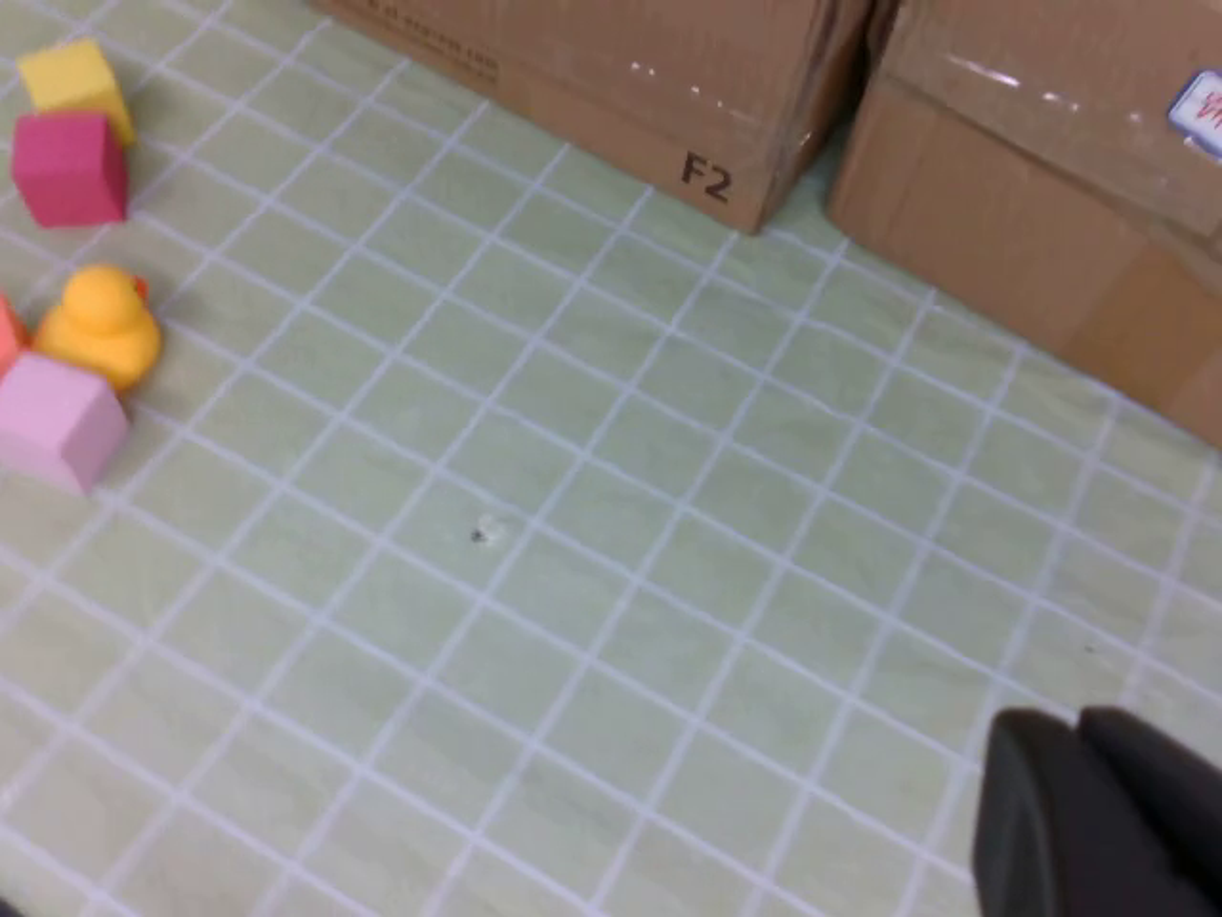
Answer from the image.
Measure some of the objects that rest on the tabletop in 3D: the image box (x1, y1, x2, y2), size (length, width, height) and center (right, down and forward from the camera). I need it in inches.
yellow rubber duck: [32, 266, 162, 392]; [1.7, 1.4, 1.6]; [-8.1, -2.0, 18.5] in
pink cube: [11, 111, 128, 227]; [1.7, 1.3, 1.4]; [-9.2, -4.8, 20.1] in
yellow cube: [17, 38, 136, 145]; [1.5, 1.4, 1.3]; [-9.5, -6.4, 21.0] in

